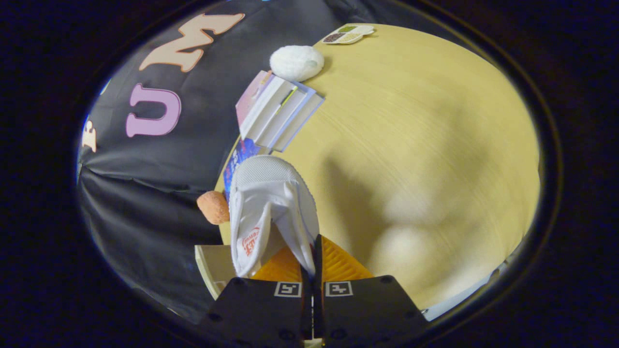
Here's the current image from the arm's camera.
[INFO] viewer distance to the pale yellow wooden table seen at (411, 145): 17.7 centimeters
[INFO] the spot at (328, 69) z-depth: 30.3 centimeters
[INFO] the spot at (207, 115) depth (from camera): 51.5 centimeters
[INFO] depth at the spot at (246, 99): 36.0 centimeters
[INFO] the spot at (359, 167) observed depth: 22.6 centimeters
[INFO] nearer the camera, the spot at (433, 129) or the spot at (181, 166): The spot at (433, 129)
